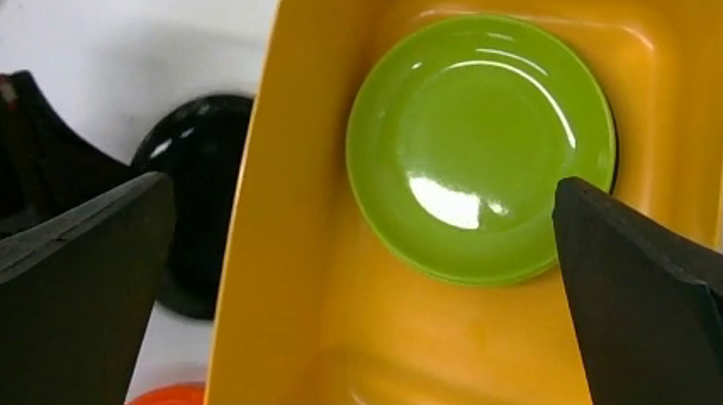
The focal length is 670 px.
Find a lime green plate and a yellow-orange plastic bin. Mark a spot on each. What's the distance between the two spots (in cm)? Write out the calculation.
Lime green plate: at (479, 110), depth ≈ 38.5 cm
Yellow-orange plastic bin: at (369, 377), depth ≈ 40.1 cm
Gap across the image ≈ 17.3 cm
Depth gap = 40.1 - 38.5 = 1.6 cm
Total distance = √(gap across the image² + depth gap²) = √(17.3² + 1.6²) = 17.4 cm
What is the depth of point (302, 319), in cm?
38.0
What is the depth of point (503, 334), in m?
0.381
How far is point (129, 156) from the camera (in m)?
0.483
